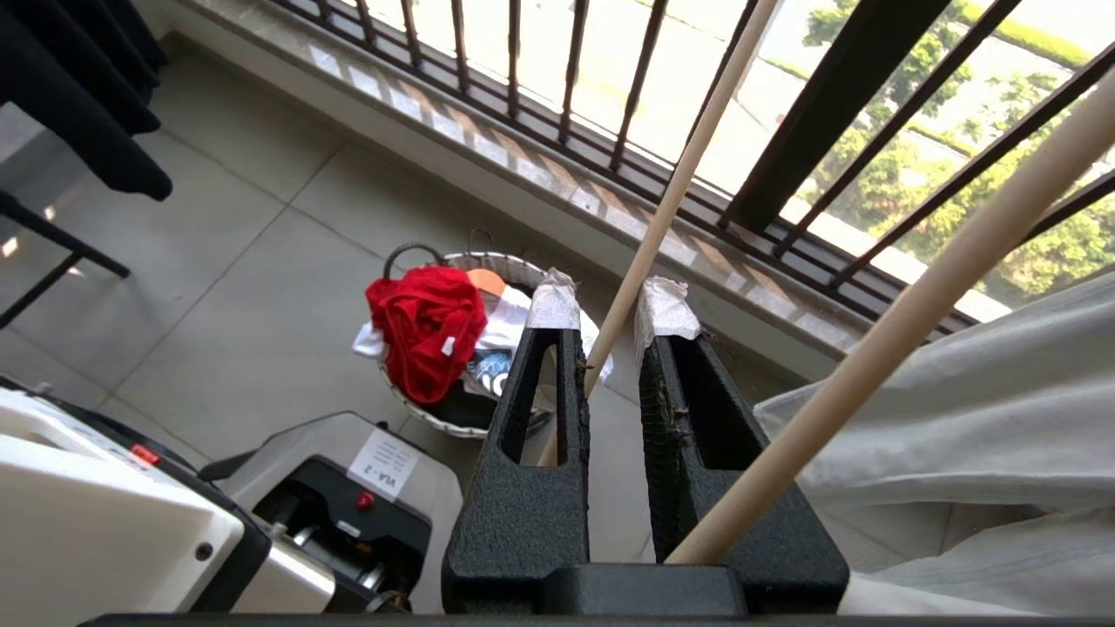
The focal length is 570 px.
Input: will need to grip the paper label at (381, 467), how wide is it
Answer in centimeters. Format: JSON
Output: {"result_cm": 9.9}
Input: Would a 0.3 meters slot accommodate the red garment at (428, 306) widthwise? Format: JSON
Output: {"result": true}
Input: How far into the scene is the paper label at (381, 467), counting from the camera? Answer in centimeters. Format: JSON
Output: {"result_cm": 101.9}
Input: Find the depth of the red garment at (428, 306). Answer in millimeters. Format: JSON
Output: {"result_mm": 973}
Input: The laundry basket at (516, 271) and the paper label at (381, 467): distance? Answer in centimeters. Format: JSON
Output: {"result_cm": 43.8}
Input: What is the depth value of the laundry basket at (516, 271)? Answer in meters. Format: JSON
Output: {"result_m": 1.103}
